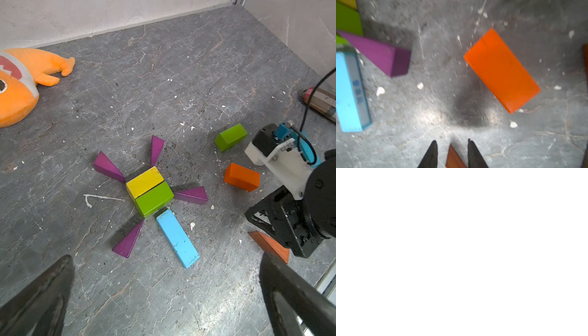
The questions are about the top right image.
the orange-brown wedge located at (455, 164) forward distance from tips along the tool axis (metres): 0.009
